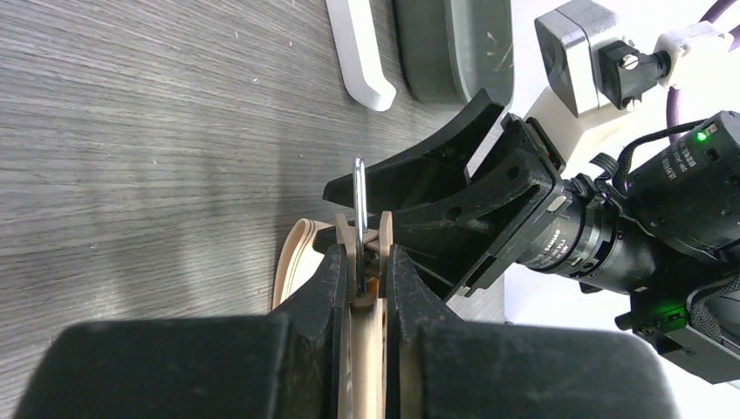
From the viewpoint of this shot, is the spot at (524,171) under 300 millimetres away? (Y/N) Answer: Y
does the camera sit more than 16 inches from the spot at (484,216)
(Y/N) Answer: N
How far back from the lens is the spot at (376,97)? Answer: It's about 28.2 centimetres away.
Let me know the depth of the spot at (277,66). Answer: It's roughly 22.8 centimetres from the lens.
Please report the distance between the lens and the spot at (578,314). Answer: Around 73.9 centimetres.
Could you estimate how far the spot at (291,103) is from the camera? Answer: The camera is 23.9 centimetres from the spot at (291,103).
